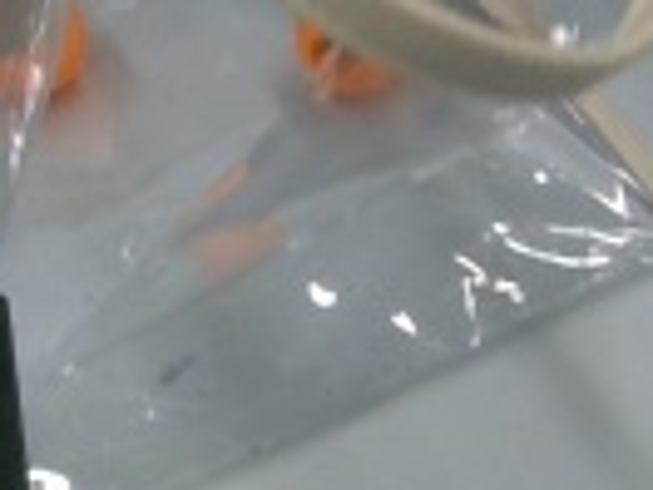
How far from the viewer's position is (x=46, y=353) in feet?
1.002

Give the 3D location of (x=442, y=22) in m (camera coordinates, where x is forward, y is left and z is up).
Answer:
(0.127, -0.014, 0.026)

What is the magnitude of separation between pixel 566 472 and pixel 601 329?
46 millimetres

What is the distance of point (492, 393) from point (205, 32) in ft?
0.565

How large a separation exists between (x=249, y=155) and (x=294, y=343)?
0.239 ft

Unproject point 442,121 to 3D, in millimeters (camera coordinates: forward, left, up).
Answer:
(352, -39, 40)

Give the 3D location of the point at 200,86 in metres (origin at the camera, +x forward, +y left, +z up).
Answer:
(0.366, 0.041, 0.053)

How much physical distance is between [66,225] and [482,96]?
0.221 meters

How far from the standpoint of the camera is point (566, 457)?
0.904 ft

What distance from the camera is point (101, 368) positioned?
301mm

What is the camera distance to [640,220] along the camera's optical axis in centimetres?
32.2

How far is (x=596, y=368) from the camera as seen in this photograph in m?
0.291

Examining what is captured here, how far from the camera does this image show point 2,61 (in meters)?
0.182

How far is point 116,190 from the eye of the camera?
340 millimetres

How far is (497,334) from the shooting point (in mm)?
300

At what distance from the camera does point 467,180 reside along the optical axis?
13.21 inches

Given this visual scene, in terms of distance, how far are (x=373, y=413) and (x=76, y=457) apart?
7.8 cm

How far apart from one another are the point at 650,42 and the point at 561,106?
21.3 cm
